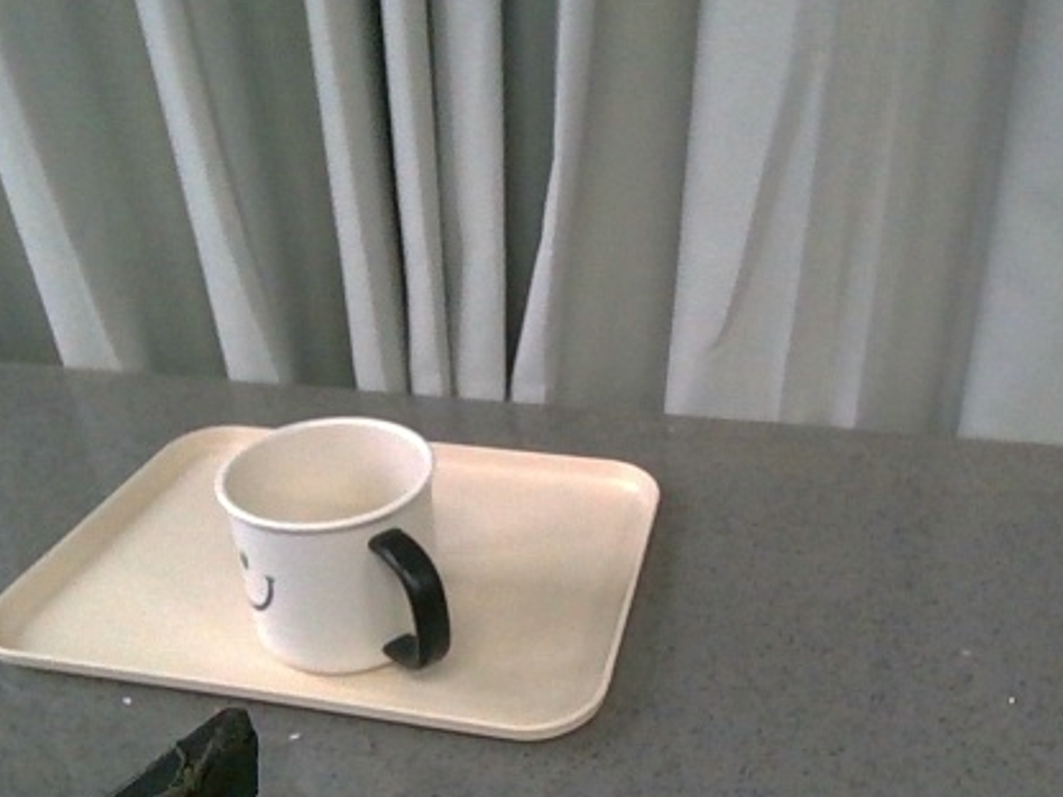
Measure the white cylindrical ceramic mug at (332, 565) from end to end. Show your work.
Physical span: about 12.3 cm
Edge pixels: (319, 419), (343, 674)
Span in the image = sqrt((343 - 319)^2 + (674 - 419)^2) = 256 px
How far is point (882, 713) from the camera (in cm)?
44.9
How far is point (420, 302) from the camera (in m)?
0.670
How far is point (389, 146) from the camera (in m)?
0.634
